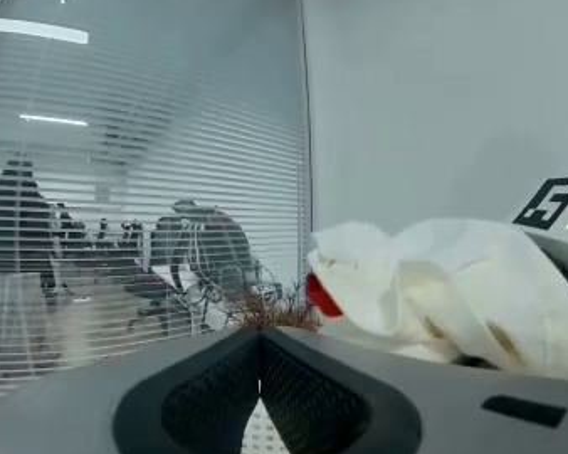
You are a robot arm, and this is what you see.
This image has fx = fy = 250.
Of the surface at [335, 175] and the surface at [468, 209], which has the smaller depth?
The surface at [468, 209]

Is distance camera to the surface at [444, 73] smaller than 200 centimeters?
Yes

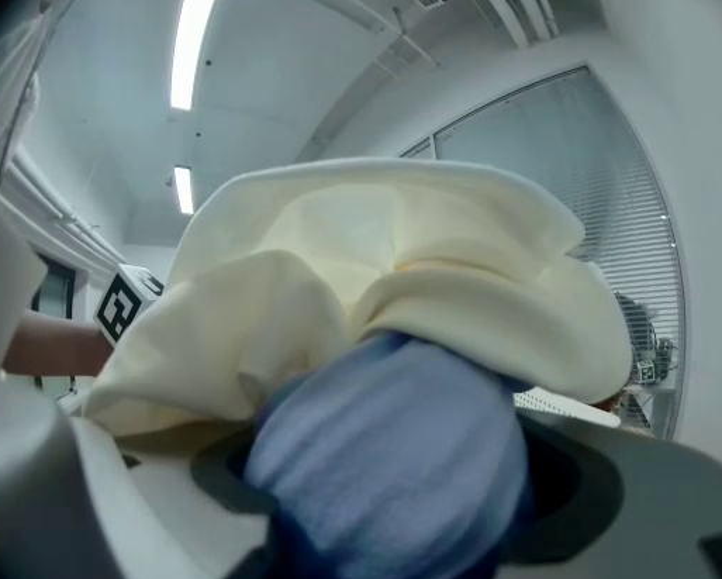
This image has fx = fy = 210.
Of the surface at [580, 254] and the surface at [379, 148], which has the smaller depth?
The surface at [580, 254]

Is distance camera to the surface at [251, 157] smaller than 100 centimeters?
No

